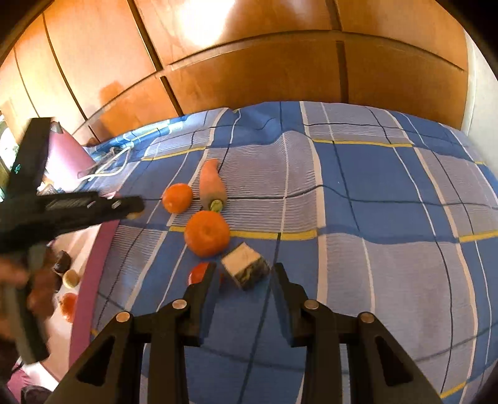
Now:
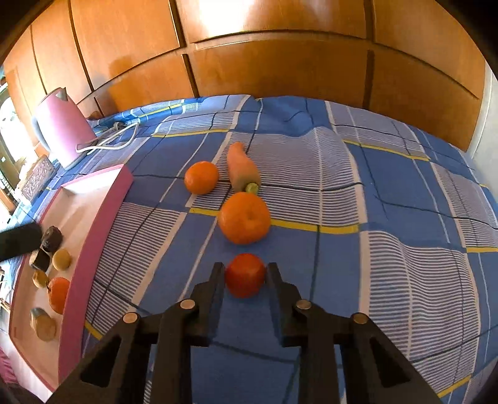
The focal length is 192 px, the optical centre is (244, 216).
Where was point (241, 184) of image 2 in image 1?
[207, 201]
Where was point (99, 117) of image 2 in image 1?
[96, 144]
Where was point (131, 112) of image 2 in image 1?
[124, 136]
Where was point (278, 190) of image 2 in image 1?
[245, 202]
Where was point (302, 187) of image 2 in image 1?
[267, 196]
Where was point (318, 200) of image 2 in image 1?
[282, 208]
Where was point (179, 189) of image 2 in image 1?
[162, 210]
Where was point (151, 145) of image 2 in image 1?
[141, 169]
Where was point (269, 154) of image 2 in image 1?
[240, 167]
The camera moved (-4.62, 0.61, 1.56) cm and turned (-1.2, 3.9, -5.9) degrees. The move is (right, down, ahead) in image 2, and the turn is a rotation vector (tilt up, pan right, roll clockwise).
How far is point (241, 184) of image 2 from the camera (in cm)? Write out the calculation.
Same point in image 1: (207, 201)
Lens distortion: small
Corrected for the turn = (207, 201) rotated by (1.2, -3.9, 5.9) degrees = (195, 192)
Parallax in x = 195 − 241 = -46 px
Pixels from centre = 195 − 244 = -49 px
Depth = (focal length × move right − pixels from centre × move ahead) / parallax = (192 × (-4.62) − (-49) × 1.56) / (-46) = (-887.04 − (-76.44)) / (-46) = -810.6 / (-46) = 17.6 cm
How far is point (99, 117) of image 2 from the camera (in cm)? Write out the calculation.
Same point in image 1: (96, 144)
Lens distortion: too large to triangulate
Depth by eye ≈ 45.4 cm
